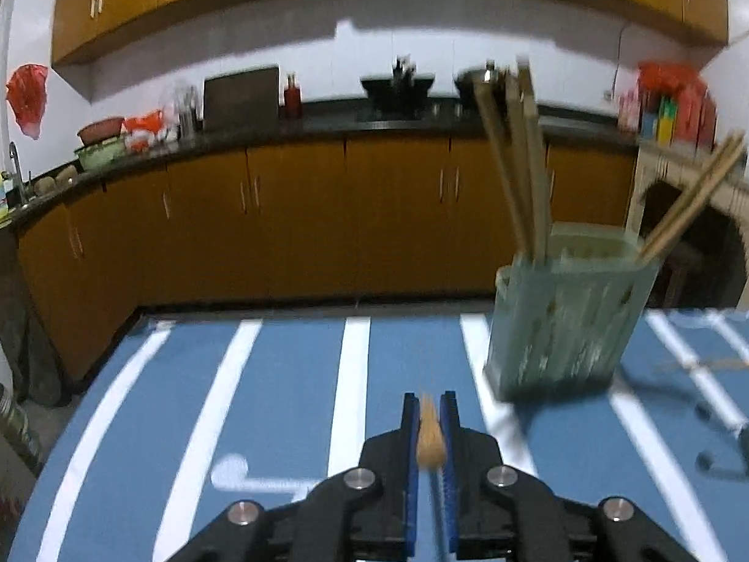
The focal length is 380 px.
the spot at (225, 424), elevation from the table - 0.0 centimeters
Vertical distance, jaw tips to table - 15.2 centimeters
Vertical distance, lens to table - 25.2 centimeters
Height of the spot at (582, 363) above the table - 4.1 centimeters
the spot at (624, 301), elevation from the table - 10.8 centimeters
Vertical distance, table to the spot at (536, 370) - 3.8 centimeters
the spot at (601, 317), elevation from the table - 9.4 centimeters
